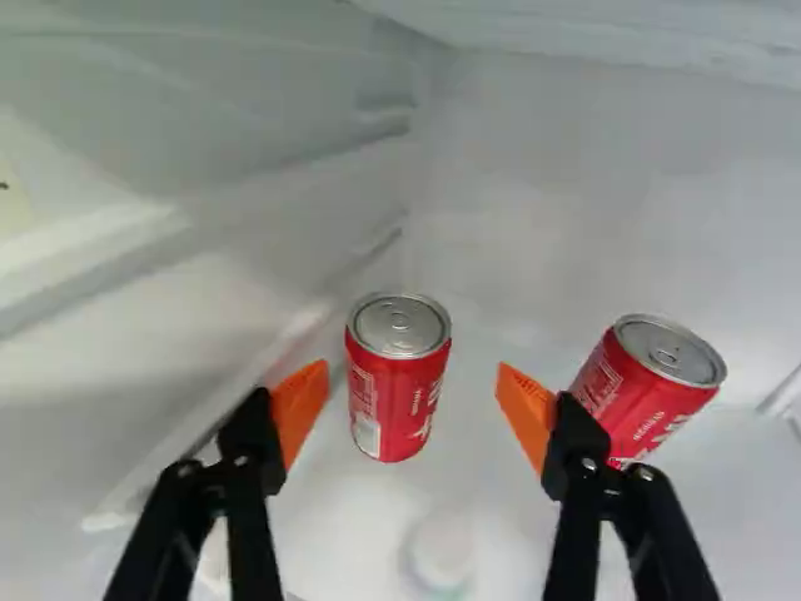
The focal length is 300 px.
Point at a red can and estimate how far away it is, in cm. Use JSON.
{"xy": [396, 332], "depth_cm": 14.8}
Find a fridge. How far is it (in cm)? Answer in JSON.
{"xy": [593, 134], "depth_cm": 23.4}
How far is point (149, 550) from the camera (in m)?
0.083
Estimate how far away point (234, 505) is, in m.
0.098
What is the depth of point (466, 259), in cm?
31.9
